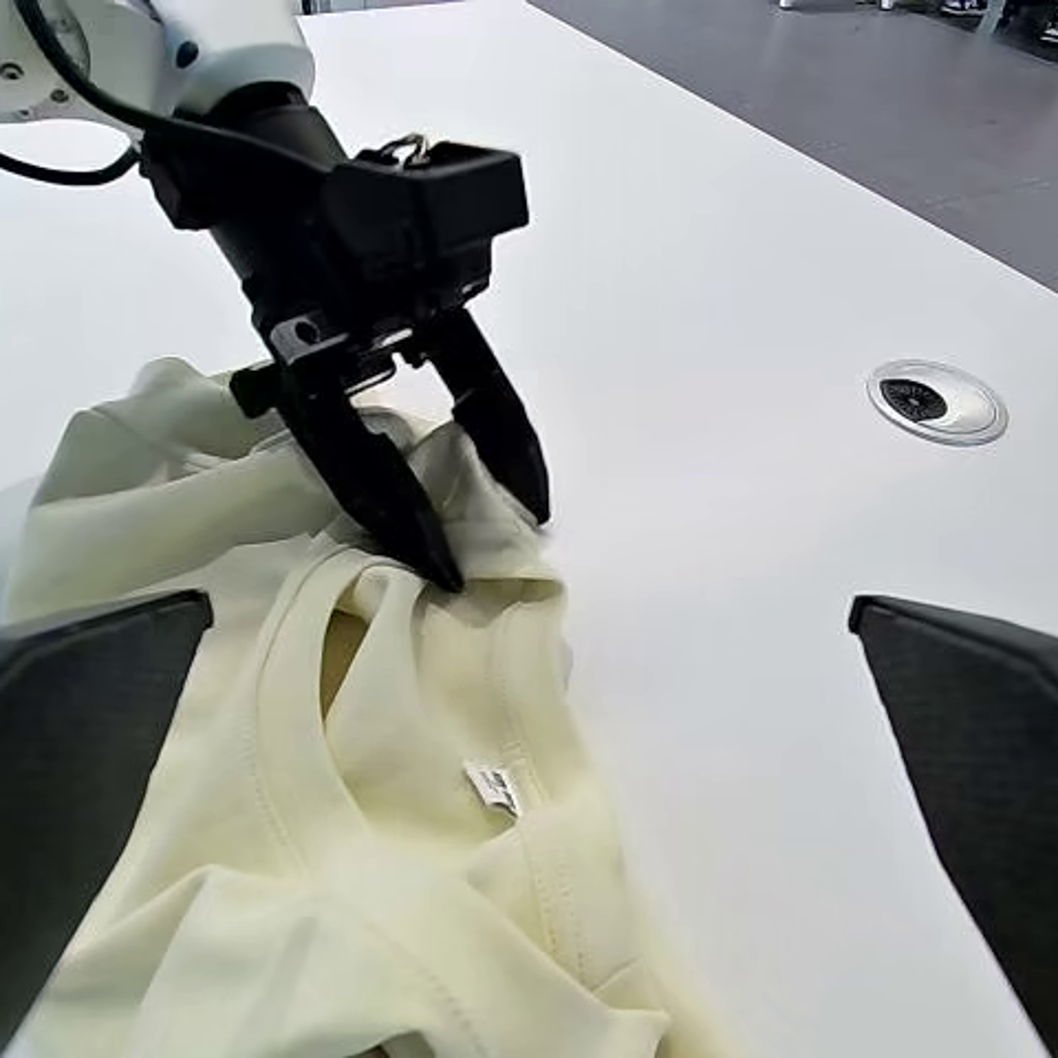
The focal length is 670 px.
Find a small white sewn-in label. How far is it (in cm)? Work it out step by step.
Position in the image: (490, 781)
Endpoints: (483, 766), (513, 817)
Apparent size = √((513 − 483)² + (817 − 766)²) = 59 px
Actual size ≈ 1.5 cm
Distance from the camera = focal length × actual size ÷ apparent size = 670 × 1.5 ÷ 59 = 17.0 cm
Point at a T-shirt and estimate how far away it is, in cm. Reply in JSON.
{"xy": [373, 865], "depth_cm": 15.2}
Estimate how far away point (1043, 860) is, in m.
0.061
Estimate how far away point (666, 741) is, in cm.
19.4
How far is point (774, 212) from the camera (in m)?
0.423
